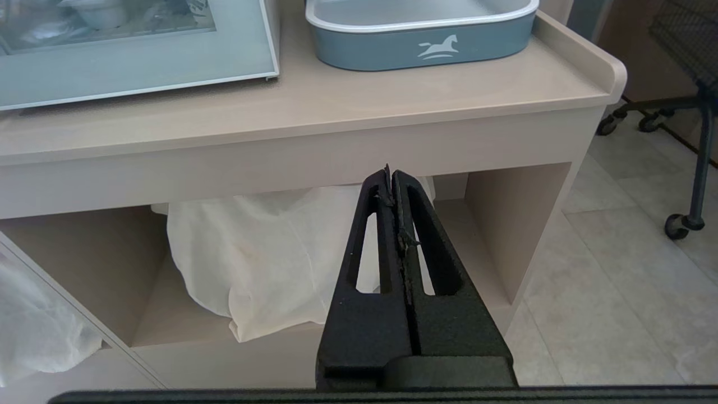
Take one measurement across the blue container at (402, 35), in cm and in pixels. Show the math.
Actual size: about 30.9 cm
Opposite edges: (313, 35), (530, 35)
Size in the image = 530 - 313 = 217 px
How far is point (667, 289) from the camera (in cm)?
120.7
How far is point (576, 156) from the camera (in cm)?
50.1
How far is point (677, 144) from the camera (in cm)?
169.8
